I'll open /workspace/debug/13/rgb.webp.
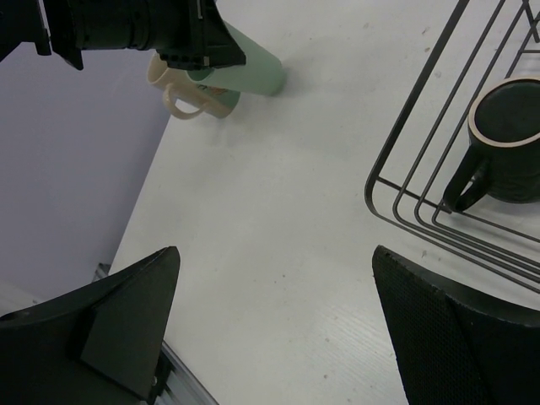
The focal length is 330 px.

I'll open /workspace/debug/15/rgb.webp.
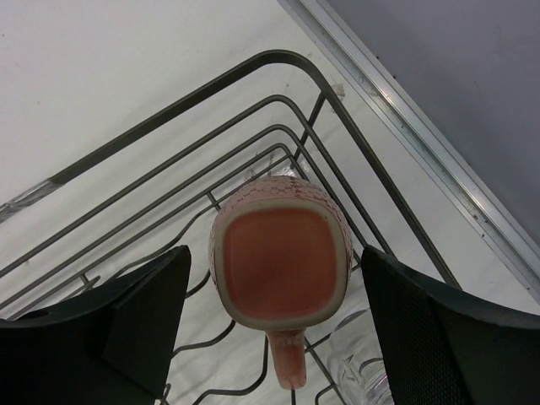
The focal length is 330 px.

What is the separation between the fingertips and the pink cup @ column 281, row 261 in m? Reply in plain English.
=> The distance from the fingertips to the pink cup @ column 281, row 261 is 0.023 metres.
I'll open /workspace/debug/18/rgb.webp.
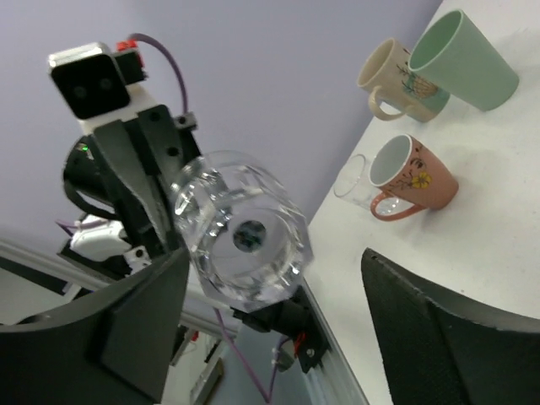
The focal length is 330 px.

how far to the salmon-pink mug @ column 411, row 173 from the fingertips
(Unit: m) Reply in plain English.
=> The straight-line distance between the gripper tips and the salmon-pink mug @ column 411, row 173 is 0.320 metres.
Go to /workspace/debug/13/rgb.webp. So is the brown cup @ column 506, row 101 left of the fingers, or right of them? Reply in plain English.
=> Horizontally, the brown cup @ column 506, row 101 is offset from the gripper to the right.
